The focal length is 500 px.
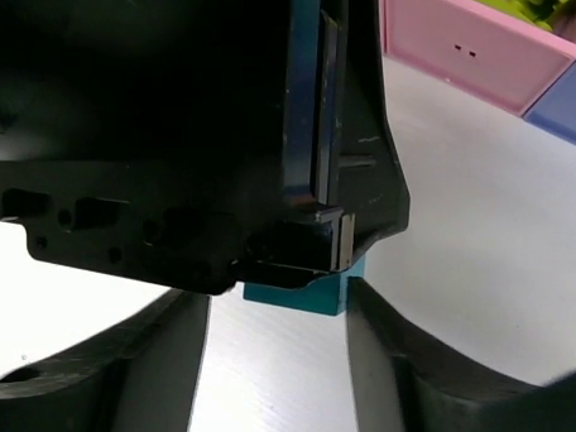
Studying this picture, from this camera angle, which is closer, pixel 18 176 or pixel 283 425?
pixel 18 176

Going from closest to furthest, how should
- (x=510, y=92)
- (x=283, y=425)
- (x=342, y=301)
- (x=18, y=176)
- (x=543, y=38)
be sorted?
(x=18, y=176), (x=342, y=301), (x=543, y=38), (x=510, y=92), (x=283, y=425)

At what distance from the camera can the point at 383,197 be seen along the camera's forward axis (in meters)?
0.145

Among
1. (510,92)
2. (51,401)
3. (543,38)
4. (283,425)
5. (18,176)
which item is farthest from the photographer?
(283,425)

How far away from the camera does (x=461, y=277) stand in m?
0.239

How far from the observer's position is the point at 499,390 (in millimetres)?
67

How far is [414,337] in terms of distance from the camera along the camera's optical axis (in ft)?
0.312

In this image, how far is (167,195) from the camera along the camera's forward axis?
82mm

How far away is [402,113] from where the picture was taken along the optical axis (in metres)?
0.252

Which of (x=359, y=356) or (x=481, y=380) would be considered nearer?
(x=481, y=380)

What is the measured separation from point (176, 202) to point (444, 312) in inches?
7.47

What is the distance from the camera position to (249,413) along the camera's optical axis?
253 mm

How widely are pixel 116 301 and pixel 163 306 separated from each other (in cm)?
17.2

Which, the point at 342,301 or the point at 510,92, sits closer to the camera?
the point at 342,301

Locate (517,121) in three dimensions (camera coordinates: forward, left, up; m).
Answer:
(0.241, -0.112, 0.046)

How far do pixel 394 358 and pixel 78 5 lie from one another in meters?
0.071

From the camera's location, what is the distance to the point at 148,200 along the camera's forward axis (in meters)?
0.084

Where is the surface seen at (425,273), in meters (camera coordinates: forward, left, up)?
(0.243, -0.067, -0.028)

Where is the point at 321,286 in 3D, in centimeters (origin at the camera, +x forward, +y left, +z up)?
(14.8, -1.0, -2.1)

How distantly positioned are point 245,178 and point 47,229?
4.7 centimetres

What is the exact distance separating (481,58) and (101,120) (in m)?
0.181

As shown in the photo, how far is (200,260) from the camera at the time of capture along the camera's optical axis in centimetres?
8.5
